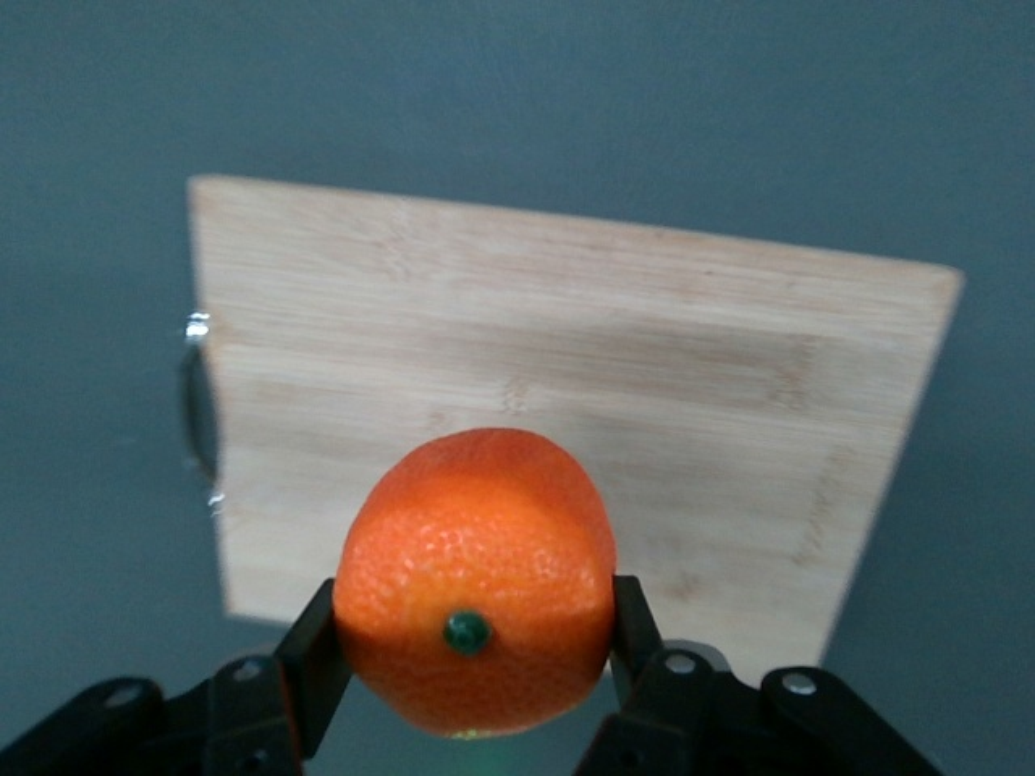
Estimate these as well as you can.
(1) What's the range from the camera to the orange at (476, 605) (centimetres)?
Solution: 12.5 cm.
(2) Edge to edge, how wide is the orange at (476, 605) (centimetres)?
Solution: 6.0 cm.
(3) In this picture, how far from the camera is the wooden cutting board at (731, 383) (centimetres)?
Solution: 28.4 cm.
